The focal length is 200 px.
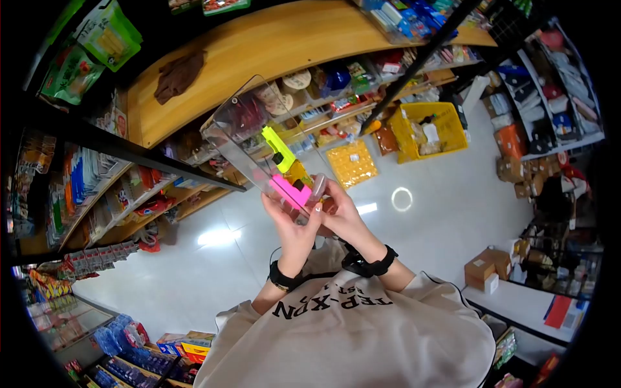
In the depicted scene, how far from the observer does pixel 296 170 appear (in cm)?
32.1

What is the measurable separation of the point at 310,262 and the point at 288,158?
25.6 centimetres

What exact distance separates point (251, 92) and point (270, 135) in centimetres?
26.3

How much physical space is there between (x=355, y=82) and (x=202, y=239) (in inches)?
53.24

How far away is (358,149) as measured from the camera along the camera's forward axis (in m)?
1.277

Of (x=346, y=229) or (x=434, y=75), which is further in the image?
(x=434, y=75)

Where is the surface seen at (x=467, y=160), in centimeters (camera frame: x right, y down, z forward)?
(125.9, -23.3, 117.1)

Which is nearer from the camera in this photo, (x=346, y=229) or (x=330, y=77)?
(x=346, y=229)

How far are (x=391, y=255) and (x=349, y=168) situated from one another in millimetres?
1001

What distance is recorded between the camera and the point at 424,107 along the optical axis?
1.146 m

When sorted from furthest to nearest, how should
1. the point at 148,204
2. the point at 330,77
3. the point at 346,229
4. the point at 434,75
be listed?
the point at 434,75 → the point at 148,204 → the point at 330,77 → the point at 346,229

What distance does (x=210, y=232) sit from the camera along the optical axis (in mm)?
1251

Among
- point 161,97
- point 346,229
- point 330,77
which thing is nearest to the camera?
point 346,229

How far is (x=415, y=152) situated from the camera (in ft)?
3.607

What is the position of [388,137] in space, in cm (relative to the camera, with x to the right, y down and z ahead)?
(57.2, -37.3, 126.9)

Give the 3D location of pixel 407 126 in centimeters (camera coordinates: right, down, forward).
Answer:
(63.9, -40.7, 110.1)

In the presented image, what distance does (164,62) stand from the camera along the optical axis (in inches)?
14.04

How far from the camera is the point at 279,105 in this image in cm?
55.1

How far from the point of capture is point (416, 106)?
3.691 ft

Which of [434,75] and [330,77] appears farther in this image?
[434,75]

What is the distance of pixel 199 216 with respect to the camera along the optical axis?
1.199m

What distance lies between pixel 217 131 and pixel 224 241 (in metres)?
0.931

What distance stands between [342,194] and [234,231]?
1.098m
